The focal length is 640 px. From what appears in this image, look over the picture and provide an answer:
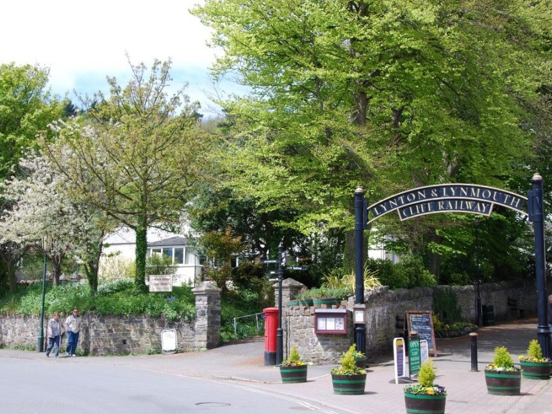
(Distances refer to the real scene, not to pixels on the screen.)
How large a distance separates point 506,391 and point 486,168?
10.9m

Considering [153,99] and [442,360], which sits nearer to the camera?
[442,360]

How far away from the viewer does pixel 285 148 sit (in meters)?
22.3

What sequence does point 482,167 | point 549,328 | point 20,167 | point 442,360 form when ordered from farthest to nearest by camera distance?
point 20,167
point 482,167
point 442,360
point 549,328

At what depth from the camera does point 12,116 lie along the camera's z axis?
31.8 metres

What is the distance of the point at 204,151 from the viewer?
83.3ft

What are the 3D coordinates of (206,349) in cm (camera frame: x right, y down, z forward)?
(-252, 519, 2311)

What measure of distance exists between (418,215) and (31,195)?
56.6ft

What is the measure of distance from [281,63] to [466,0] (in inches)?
249

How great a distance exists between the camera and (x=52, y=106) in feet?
113

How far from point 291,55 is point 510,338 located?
516 inches

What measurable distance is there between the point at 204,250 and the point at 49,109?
11.2m

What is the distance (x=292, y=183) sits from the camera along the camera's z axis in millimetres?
21047

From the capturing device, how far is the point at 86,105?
28.0m

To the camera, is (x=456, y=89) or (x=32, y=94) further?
(x=32, y=94)

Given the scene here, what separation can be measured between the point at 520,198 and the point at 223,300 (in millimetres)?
15514

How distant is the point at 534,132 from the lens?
2827 cm

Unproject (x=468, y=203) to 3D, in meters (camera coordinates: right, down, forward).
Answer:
(4.89, -0.09, 16.25)

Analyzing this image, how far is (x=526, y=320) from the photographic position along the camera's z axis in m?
32.8

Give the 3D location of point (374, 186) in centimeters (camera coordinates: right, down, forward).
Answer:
(320, -68, 2074)

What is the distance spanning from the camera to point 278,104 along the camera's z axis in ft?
71.3

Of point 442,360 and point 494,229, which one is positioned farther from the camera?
point 494,229

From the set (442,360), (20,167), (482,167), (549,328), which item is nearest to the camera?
(549,328)
